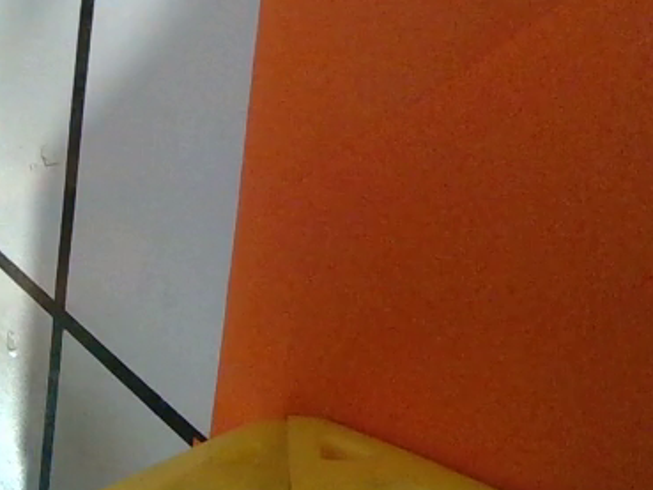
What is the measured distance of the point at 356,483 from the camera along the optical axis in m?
0.07

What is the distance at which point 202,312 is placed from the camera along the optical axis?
10.6 centimetres

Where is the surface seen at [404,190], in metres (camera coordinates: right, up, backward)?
(0.008, 0.006, -0.072)

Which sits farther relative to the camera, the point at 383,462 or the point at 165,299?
the point at 165,299

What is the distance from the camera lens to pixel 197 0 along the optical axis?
0.309 feet

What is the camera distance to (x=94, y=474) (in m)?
0.14

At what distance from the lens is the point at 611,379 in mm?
63

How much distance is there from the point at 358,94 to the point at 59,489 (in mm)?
118

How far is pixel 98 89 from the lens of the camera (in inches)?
4.44

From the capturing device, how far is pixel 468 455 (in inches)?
2.93

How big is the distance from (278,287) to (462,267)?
0.086ft

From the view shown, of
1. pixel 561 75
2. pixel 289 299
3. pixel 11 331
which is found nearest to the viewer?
pixel 561 75

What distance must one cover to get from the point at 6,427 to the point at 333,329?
0.11m

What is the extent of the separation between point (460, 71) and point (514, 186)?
0.038ft

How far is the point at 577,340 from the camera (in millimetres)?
64

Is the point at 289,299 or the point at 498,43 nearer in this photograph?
the point at 498,43

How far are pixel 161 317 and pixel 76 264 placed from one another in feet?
0.08

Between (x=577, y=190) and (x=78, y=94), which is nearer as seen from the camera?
(x=577, y=190)

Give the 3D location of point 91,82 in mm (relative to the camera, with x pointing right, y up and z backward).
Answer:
(-40, 27, -114)

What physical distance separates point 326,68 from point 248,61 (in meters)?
0.02

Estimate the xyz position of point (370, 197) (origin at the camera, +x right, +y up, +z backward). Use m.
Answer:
(0.005, 0.005, -0.075)

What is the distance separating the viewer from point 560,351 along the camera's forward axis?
6.5 centimetres

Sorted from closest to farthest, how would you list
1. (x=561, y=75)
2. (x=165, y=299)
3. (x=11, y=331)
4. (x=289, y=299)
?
(x=561, y=75)
(x=289, y=299)
(x=165, y=299)
(x=11, y=331)
